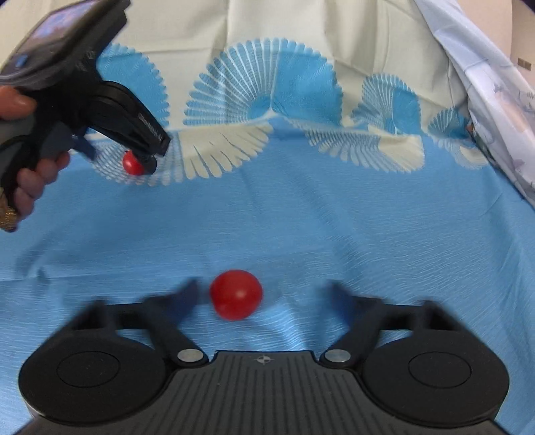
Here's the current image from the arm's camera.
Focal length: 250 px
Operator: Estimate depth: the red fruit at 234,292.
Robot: I'd estimate 13.1 centimeters.
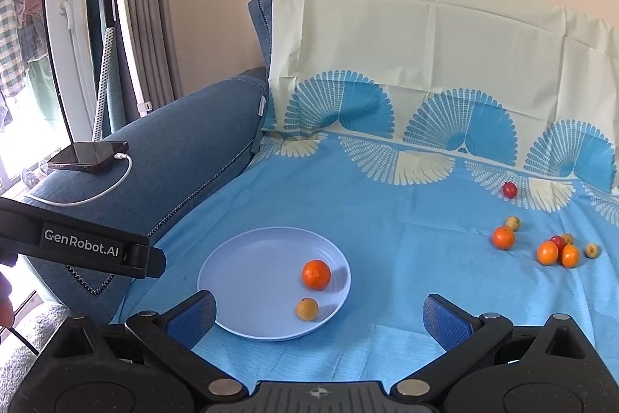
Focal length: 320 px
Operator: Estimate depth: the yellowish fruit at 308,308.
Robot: I'd estimate 35.5 centimeters.
